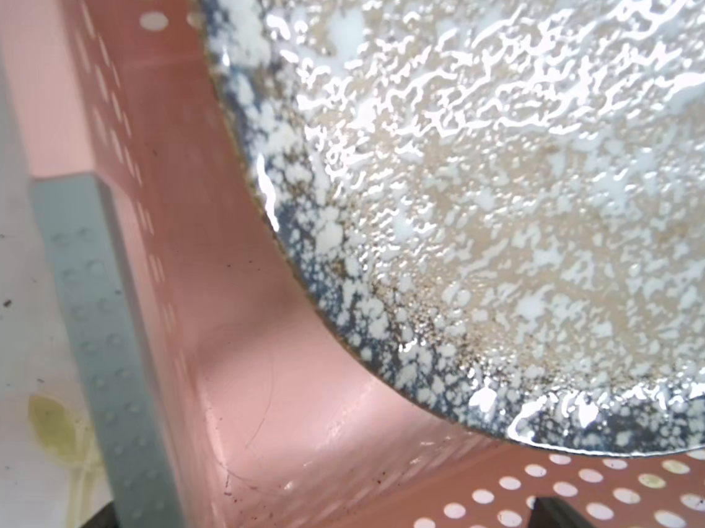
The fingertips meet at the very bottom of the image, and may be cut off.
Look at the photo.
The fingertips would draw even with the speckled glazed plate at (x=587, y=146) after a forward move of 2.3 in.
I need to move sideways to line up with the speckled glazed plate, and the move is 2.8 in right.
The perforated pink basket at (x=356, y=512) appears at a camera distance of 7.1 in.
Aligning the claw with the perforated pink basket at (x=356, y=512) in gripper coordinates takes 0.4 in right and 3.0 in down.
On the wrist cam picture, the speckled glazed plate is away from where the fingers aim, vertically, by 2.7 in up.
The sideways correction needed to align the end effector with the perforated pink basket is 0.4 in right.
